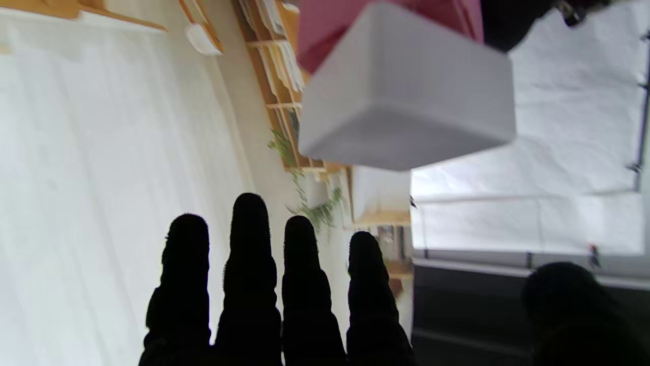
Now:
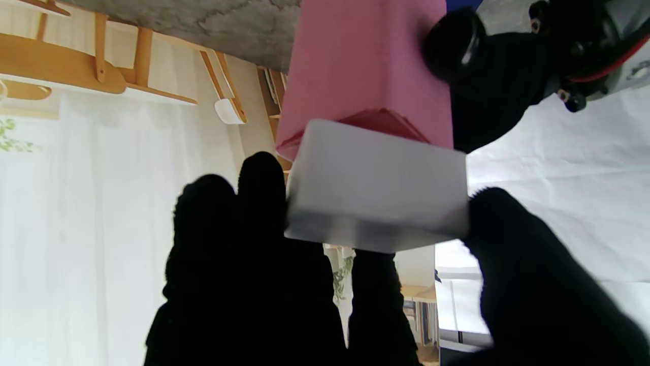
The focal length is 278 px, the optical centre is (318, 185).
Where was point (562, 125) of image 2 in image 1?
[536, 51]
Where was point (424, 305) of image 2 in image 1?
[401, 228]
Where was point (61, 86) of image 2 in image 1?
[5, 11]
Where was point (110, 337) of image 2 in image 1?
[126, 276]
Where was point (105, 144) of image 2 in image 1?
[74, 81]
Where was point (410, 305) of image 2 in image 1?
[389, 229]
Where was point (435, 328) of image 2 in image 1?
[410, 247]
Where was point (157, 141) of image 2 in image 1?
[131, 77]
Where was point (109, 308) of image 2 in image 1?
[118, 251]
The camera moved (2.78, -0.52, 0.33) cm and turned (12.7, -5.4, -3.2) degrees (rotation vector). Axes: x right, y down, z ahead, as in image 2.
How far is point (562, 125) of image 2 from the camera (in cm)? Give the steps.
Match in image 1: (536, 51)
Lens distortion: small
Corrected for the turn = (536, 51) rotated by (-12.7, 5.4, 3.2) degrees = (568, 126)
Disparity in x = 568 - 562 = 6 px, too small to triangulate
Estimated depth ~ 130.5 cm
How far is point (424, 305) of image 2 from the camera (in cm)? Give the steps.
Match in image 1: (401, 228)
Lens distortion: small
Corrected for the turn = (401, 228) rotated by (-12.7, 5.4, 3.2) degrees = (432, 303)
Disparity in x = 432 - 424 = 8 px, too small to triangulate
Estimated depth ~ 90.4 cm
